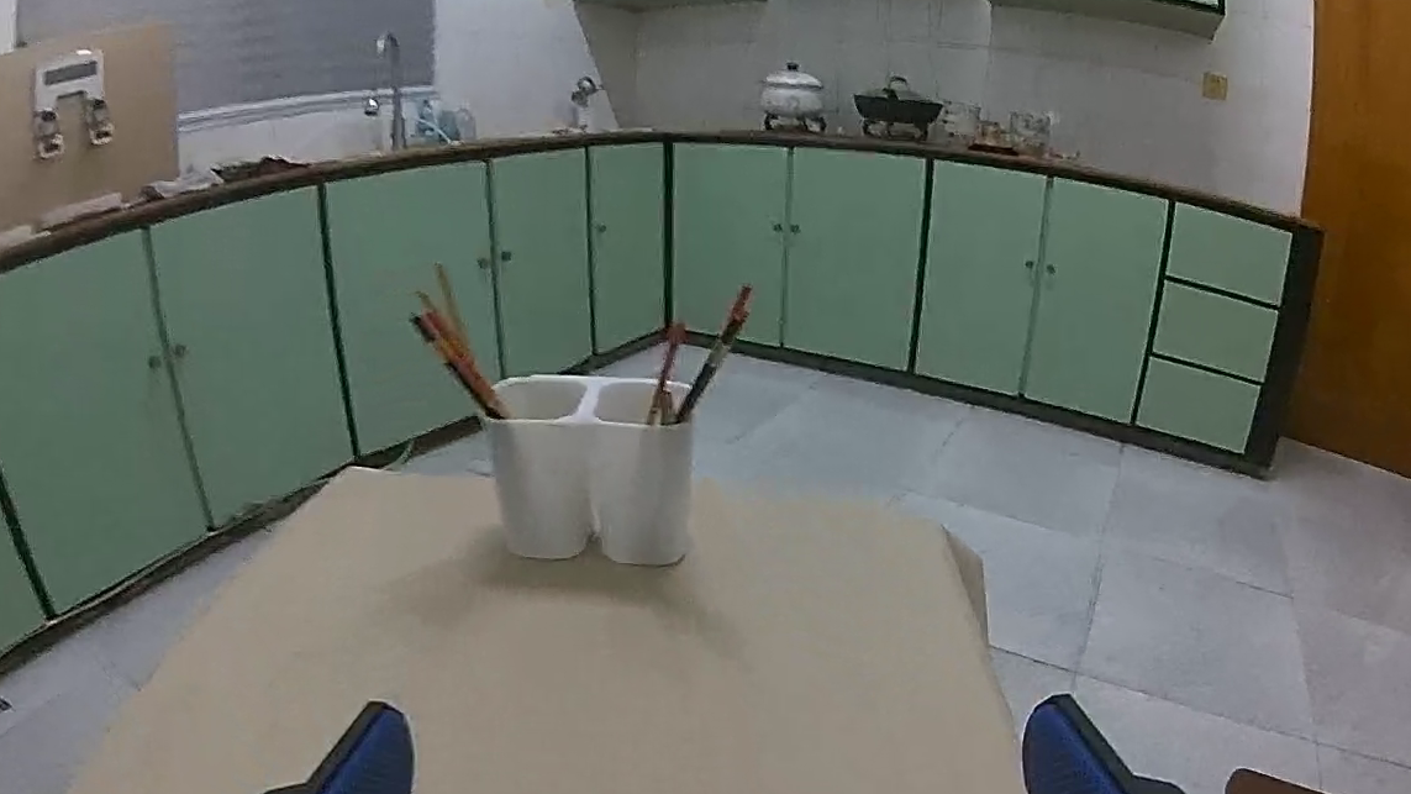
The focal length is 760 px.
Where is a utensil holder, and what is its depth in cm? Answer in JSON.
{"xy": [542, 445], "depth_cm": 51.2}
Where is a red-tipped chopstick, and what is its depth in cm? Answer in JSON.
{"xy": [658, 406], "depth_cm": 49.9}
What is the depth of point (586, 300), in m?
2.339
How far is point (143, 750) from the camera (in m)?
0.357
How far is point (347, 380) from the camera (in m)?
1.658
